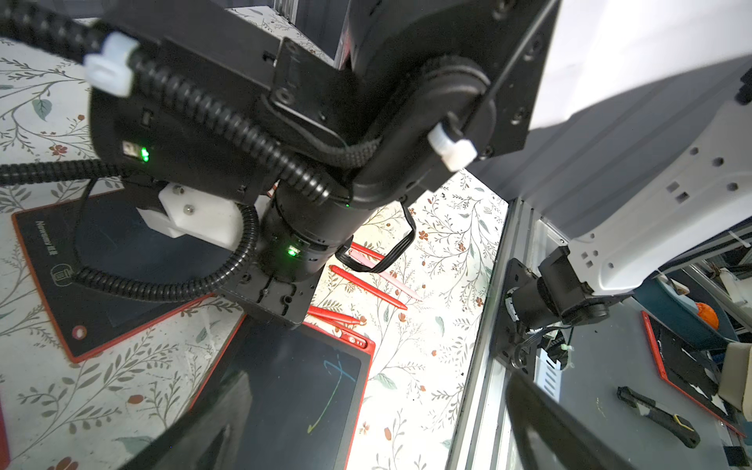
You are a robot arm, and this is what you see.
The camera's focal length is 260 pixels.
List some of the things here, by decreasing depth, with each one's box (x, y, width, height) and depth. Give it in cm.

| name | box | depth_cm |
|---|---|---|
| black utility knife | [617, 387, 83, 61] | 42.2 |
| black drawing tablet | [216, 323, 157, 147] | 25.6 |

